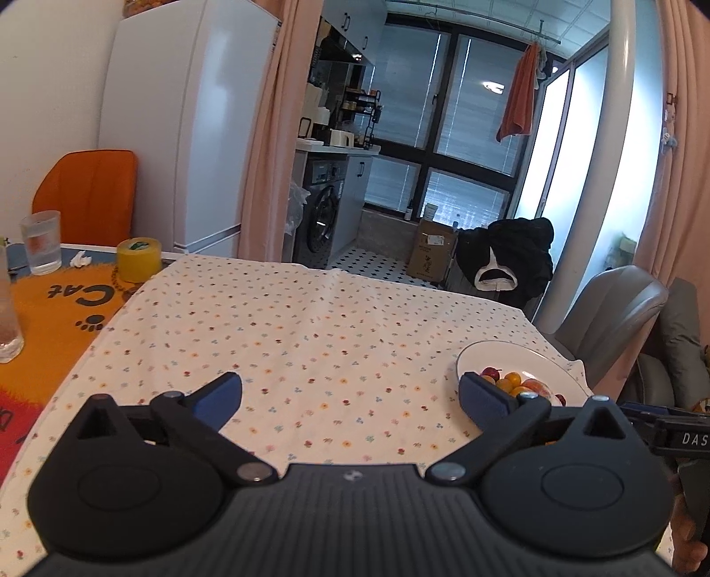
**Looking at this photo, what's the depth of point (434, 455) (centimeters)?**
Somewhere near 28.9 cm.

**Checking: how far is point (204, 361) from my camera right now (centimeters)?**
It's roughly 33.9 cm from the lens.

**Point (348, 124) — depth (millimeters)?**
The depth is 2631 mm.

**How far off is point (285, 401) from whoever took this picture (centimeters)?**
Estimated at 31.8 cm.

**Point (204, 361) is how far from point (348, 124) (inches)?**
About 110.0 in apart.

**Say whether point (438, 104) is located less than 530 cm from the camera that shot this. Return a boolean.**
True

